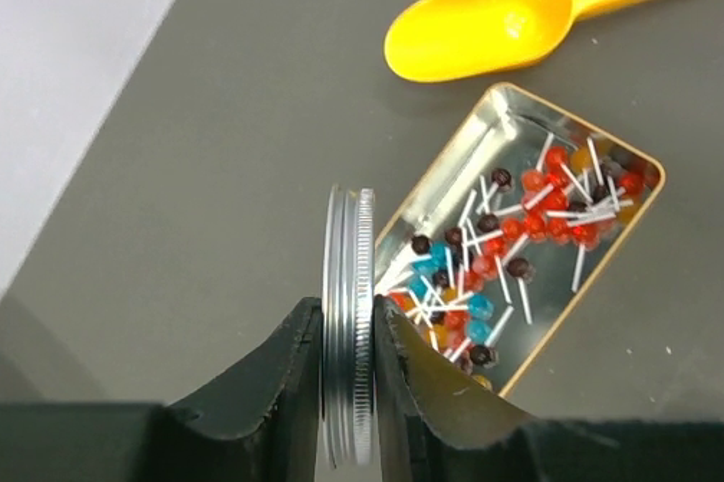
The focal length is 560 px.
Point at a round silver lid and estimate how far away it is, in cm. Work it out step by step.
Position in the image: (345, 382)
Opposite edges: (346, 464), (348, 190)
Size in the image = √((348 - 346)² + (464 - 190)²) = 274 px
Physical size ≈ 6.8 cm
Distance from the camera = focal length · physical size / size in the image = 560 · 6.8 / 274 = 13.9 cm
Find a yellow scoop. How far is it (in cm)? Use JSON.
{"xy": [502, 22], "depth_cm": 37.4}
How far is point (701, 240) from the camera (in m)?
0.328
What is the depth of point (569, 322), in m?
0.347
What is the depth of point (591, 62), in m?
0.374
